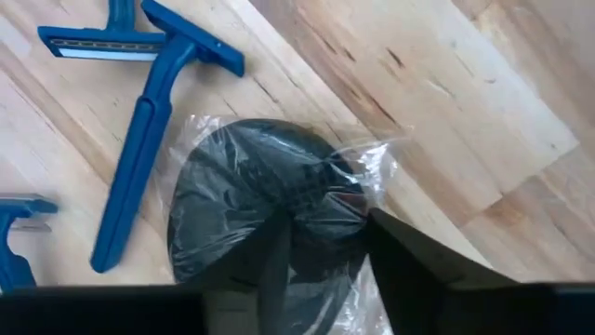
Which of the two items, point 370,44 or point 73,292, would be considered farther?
point 370,44

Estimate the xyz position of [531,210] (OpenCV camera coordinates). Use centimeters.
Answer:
(5.9, 1.1, 7.7)

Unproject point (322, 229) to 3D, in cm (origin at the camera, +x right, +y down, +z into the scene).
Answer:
(0.6, 1.9, 9.3)

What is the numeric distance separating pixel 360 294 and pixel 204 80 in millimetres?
81

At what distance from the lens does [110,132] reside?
3.53 inches

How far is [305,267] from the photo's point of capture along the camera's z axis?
0.10 m

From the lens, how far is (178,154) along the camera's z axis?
0.10m

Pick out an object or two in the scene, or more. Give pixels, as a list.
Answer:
- wooden table among blue razors [139,140]

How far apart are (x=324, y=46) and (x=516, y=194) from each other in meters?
0.06

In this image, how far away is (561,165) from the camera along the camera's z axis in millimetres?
76

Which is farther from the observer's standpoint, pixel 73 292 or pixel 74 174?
pixel 74 174

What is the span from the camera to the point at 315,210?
91 mm

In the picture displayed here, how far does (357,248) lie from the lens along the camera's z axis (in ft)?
0.31

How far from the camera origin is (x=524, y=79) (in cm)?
7.3

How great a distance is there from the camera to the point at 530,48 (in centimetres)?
7.1

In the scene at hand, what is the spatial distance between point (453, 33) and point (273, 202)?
0.213 ft

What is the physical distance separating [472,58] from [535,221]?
0.147 feet

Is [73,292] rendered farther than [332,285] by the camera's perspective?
No
